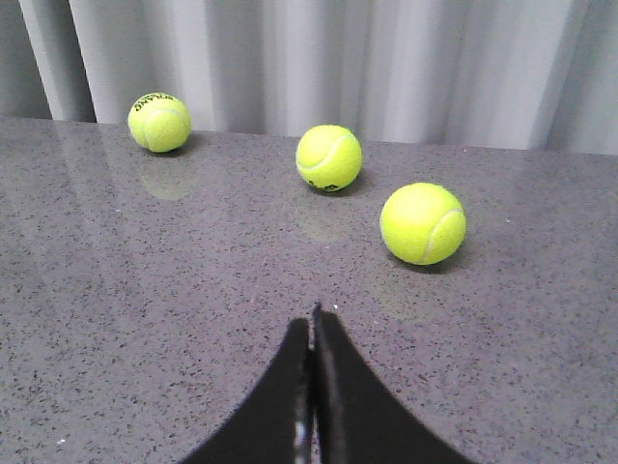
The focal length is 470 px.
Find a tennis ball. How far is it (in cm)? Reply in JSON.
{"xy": [423, 217], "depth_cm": 36.0}
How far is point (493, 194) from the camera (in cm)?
49.5
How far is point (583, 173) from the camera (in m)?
0.54
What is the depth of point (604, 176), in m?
0.53
